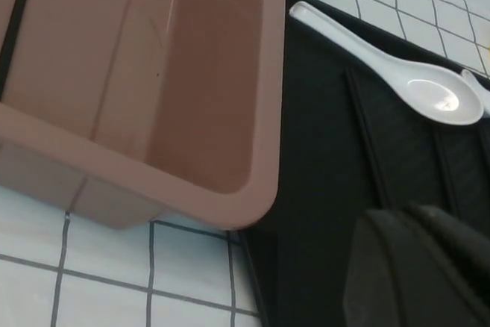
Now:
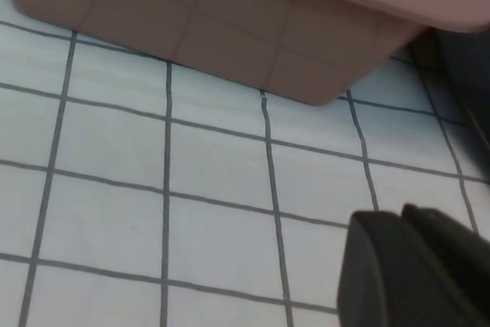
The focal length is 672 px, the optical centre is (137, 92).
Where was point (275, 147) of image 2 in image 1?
[66, 278]
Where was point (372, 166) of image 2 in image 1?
[155, 299]
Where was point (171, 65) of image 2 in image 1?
out of view
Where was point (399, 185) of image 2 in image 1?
[174, 319]
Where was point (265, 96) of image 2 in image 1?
[69, 218]
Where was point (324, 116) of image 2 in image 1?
[123, 241]
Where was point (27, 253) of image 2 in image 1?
out of view
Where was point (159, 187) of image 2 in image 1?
out of view
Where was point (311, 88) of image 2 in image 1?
[109, 221]
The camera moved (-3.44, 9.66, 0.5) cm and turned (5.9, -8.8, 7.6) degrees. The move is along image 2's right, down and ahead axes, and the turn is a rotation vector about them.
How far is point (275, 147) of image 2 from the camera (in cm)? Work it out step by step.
In image 1: (66, 278)
Lens distortion: small
With the camera's turn undone = (66, 278) rotated by (-5.9, 8.8, -7.6) degrees = (199, 356)
Disparity in y = 356 − 147 = 209 px
Pixels from centre = 356 − 92 = 264 px
Depth = (focal length × move down − pixels from centre × move ahead) ÷ disparity = (672 × 9.66 − 264 × 0.5) ÷ 209 = (6491.52 − 132) ÷ 209 = 6359.52 ÷ 209 = 30.4 cm
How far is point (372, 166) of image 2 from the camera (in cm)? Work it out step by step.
In image 1: (155, 299)
Lens distortion: small
With the camera's turn undone = (155, 299) rotated by (-5.9, 8.8, -7.6) degrees = (296, 371)
Disparity in y = 371 − 166 = 205 px
Pixels from centre = 371 − 92 = 279 px
Depth = (focal length × move down − pixels from centre × move ahead) ÷ disparity = (672 × 9.66 − 279 × 0.5) ÷ 205 = (6491.52 − 139.5) ÷ 205 = 6352.02 ÷ 205 = 31.0 cm
